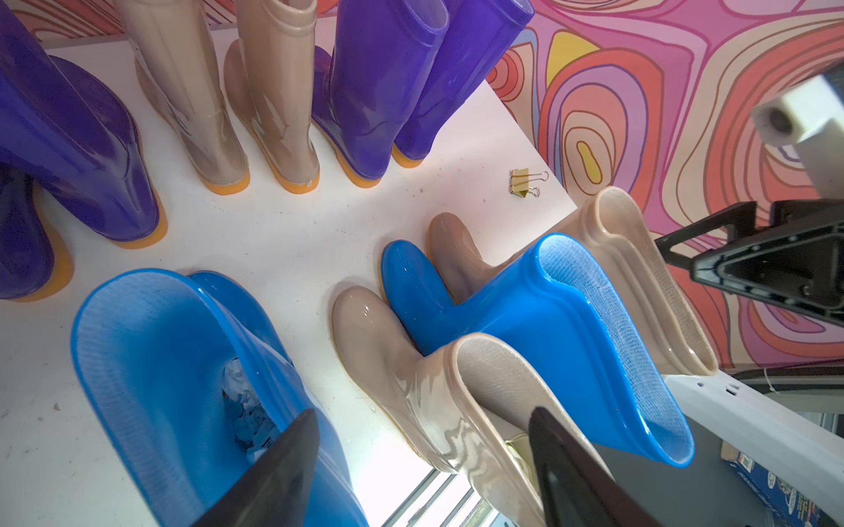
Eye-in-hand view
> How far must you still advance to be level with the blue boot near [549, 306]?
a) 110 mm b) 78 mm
a) 110 mm
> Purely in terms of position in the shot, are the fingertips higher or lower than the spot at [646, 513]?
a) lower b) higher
b) higher
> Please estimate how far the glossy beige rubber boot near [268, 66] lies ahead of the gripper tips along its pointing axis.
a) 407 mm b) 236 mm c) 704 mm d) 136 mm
b) 236 mm
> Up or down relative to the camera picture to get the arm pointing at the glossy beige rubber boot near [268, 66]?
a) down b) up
b) up
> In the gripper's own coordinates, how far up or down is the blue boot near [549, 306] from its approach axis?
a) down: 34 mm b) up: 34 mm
a) down: 34 mm
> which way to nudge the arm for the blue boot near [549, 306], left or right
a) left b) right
b) right
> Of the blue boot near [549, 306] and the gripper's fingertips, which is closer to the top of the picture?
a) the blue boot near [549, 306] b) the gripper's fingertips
a) the blue boot near [549, 306]
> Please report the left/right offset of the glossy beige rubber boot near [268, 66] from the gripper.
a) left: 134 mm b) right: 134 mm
a) left: 134 mm
